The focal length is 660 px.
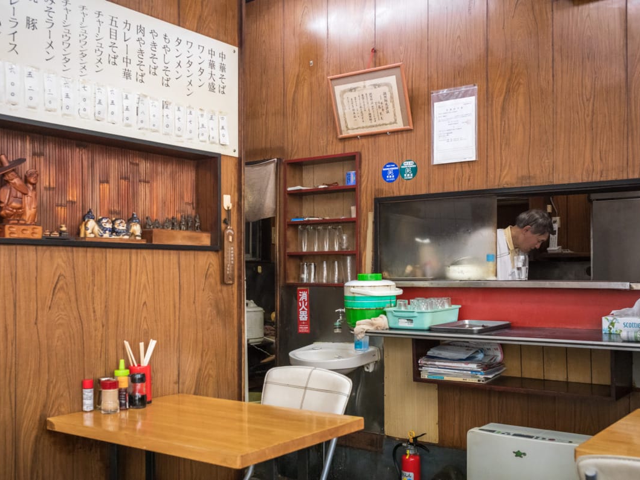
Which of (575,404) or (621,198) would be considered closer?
(575,404)

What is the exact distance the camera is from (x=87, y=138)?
9.41 ft

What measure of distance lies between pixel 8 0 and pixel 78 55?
33 cm

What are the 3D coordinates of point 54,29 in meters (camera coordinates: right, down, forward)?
(-1.09, -0.86, 2.68)

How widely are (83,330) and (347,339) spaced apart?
2270 mm

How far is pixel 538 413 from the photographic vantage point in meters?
3.92

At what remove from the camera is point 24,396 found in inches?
99.9

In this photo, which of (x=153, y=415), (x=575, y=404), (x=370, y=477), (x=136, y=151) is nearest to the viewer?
(x=153, y=415)

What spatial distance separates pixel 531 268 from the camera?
191 inches

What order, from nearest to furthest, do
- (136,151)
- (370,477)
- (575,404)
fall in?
(136,151) → (575,404) → (370,477)

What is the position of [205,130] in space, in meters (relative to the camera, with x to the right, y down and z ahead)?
(-0.57, -0.55, 3.28)

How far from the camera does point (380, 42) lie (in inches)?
181

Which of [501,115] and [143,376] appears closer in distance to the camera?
[143,376]

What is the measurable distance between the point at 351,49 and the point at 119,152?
222 cm

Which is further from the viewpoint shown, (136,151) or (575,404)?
(575,404)

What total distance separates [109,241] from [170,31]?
1068 mm

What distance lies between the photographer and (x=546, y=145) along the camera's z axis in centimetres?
390

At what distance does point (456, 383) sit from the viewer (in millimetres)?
3816

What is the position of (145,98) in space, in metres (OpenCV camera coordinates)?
(-0.80, -0.65, 3.02)

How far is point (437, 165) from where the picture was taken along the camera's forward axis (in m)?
4.29

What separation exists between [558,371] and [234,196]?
2.11 meters

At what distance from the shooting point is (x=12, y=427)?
98.4 inches

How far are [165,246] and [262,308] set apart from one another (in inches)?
80.3
